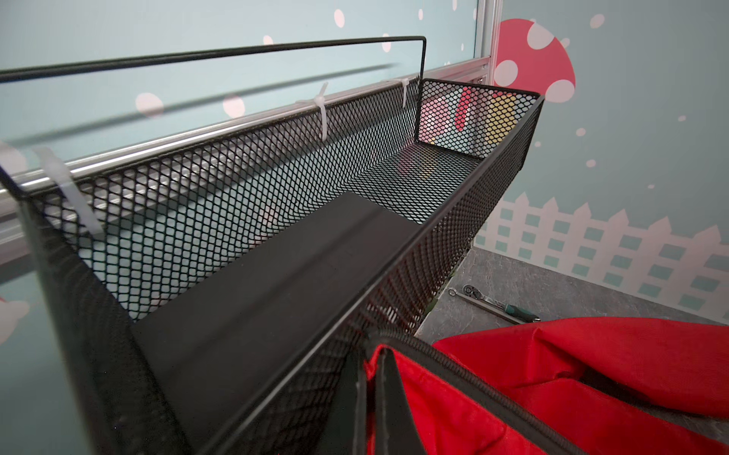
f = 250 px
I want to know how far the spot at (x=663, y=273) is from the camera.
0.52 m
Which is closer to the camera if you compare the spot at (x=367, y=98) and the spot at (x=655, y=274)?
The spot at (x=367, y=98)
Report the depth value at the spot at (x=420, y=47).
0.42 m
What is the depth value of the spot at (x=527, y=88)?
0.52 m
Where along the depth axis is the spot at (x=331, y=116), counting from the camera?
0.25 m
